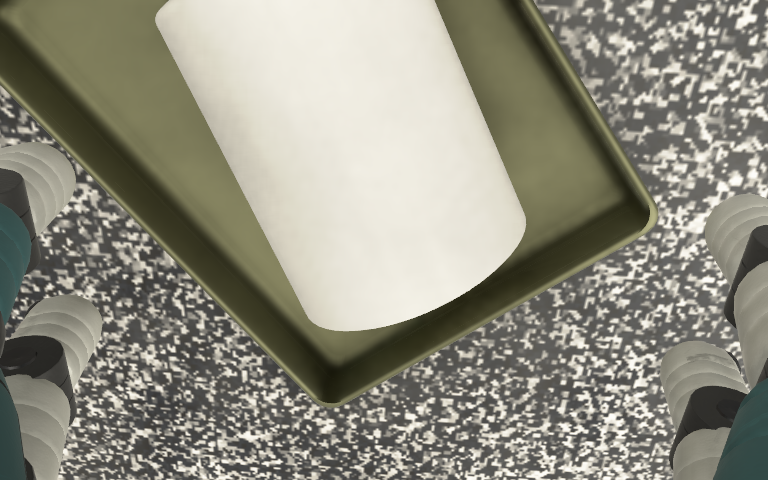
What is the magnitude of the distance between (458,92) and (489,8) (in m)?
0.053

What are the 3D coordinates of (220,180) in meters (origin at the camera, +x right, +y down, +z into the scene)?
(-0.059, -0.021, 0.217)

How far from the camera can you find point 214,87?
0.456ft

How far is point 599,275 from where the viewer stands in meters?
0.229

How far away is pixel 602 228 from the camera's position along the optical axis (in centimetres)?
20.6

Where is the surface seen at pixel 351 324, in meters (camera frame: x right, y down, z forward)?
(-0.008, 0.022, 0.157)

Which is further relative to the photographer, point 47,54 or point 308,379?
point 308,379

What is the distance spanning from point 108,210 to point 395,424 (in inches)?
5.84

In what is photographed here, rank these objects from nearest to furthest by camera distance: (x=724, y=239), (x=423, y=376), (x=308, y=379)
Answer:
(x=724, y=239)
(x=308, y=379)
(x=423, y=376)

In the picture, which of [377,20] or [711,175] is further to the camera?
[711,175]

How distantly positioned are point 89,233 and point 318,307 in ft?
0.395

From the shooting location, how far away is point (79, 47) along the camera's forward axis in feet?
0.651

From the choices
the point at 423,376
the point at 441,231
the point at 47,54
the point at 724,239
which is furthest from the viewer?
the point at 423,376

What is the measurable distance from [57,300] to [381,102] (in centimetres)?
8.7

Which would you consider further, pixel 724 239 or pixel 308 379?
pixel 308 379

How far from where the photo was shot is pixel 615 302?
234 millimetres

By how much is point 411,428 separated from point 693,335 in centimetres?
12.3

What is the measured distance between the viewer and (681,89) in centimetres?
19.7

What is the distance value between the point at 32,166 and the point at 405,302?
8.6 cm

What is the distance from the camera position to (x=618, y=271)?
22.8 centimetres

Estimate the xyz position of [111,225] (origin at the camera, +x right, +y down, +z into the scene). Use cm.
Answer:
(-10.4, -0.6, 23.0)

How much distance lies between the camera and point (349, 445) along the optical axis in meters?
0.274

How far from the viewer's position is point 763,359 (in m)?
0.082
